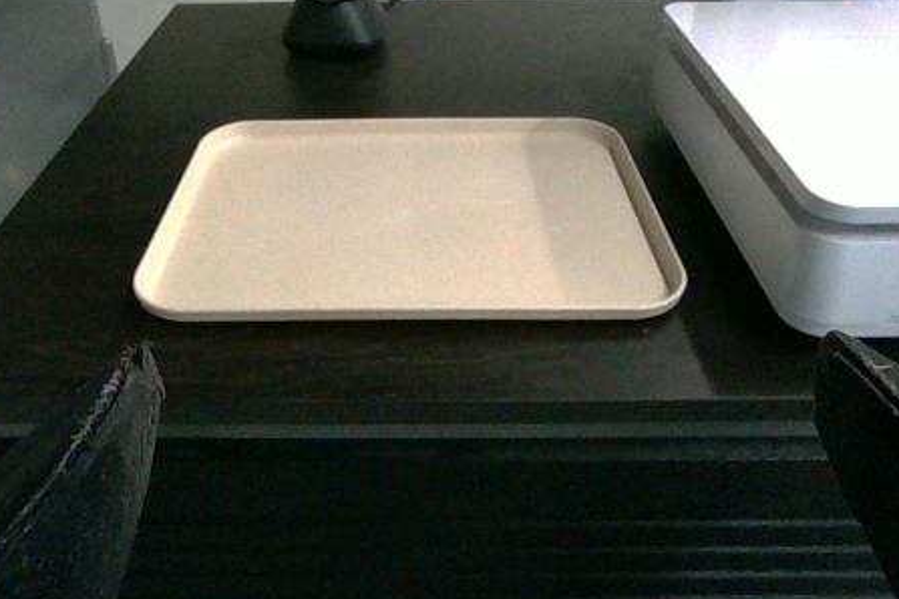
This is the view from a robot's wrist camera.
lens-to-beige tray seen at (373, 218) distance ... 51.9 cm
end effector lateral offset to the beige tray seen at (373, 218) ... 3.2 cm to the left
